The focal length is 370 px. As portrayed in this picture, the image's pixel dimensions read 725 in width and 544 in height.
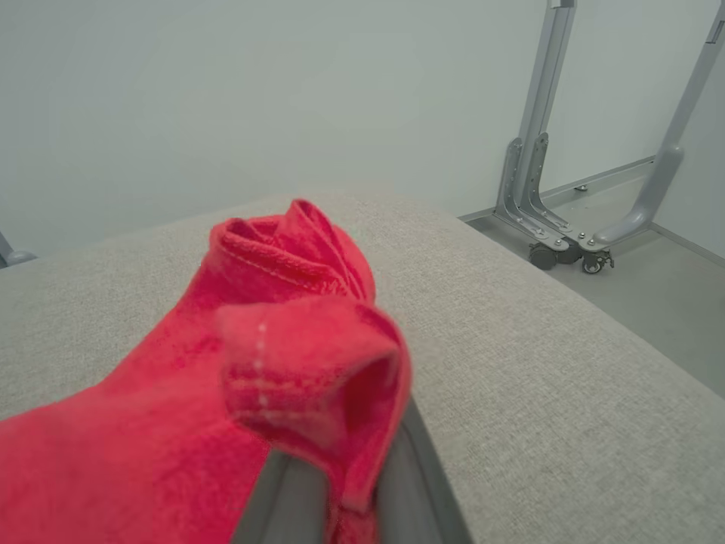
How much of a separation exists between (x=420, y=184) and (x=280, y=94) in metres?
0.322

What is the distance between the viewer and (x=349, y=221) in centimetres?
31.2

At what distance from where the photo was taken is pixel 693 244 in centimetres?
65.4

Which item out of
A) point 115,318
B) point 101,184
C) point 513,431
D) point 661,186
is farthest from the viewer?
point 661,186

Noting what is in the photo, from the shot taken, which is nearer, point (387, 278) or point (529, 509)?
point (529, 509)

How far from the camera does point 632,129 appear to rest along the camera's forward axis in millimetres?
952

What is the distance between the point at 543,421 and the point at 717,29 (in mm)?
736

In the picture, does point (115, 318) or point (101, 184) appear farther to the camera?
point (101, 184)

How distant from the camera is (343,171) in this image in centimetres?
67.9

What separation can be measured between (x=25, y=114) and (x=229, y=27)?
0.281 m

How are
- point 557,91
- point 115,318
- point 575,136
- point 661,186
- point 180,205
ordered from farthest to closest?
point 575,136 > point 557,91 > point 661,186 > point 180,205 > point 115,318

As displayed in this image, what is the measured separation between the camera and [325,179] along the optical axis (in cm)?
67.3

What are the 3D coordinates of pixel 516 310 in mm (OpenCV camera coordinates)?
(90, 23, 222)

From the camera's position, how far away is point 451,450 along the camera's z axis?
0.150 meters

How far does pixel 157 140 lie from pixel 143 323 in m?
0.421

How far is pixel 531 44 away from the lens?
0.705 metres

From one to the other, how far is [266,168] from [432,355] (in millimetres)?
513

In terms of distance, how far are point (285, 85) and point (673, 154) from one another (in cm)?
63.8

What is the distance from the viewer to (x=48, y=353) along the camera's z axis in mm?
188

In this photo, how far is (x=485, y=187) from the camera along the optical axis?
853 mm

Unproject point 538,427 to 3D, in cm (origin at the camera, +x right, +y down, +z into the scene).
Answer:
(7.6, 6.7, 15.8)

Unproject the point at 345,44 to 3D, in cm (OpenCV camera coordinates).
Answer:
(-2.6, -33.7, 57.6)

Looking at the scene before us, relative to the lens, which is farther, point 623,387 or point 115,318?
point 115,318
